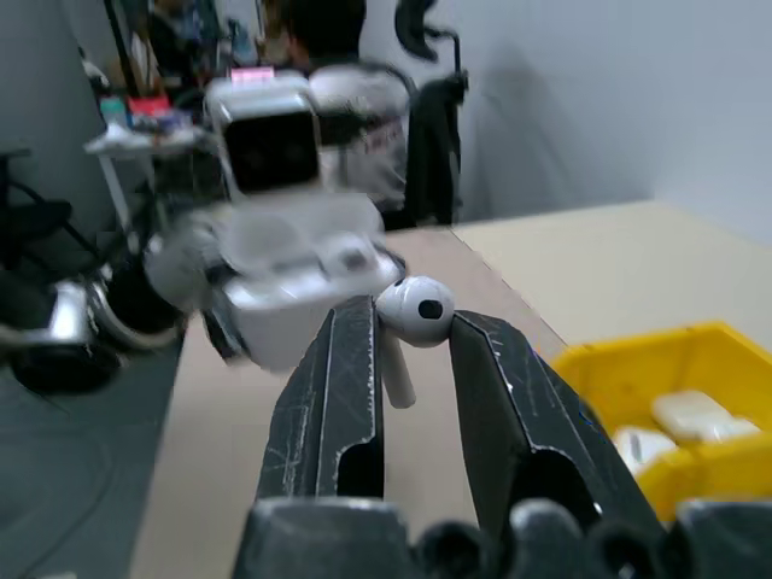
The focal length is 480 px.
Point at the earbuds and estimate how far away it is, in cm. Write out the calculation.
Position in the image: (414, 309)
Endpoints: (384, 292), (450, 325)
Span in the image = sqrt((450 - 384)^2 + (325 - 292)^2) = 74 px
Physical span ≈ 1.5 cm
Distance = focal length * physical span / span in the image = 480 * 1.5 / 74 = 9.7 cm
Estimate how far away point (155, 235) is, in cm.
29.1
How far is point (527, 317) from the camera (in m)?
0.503
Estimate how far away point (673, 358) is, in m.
0.354
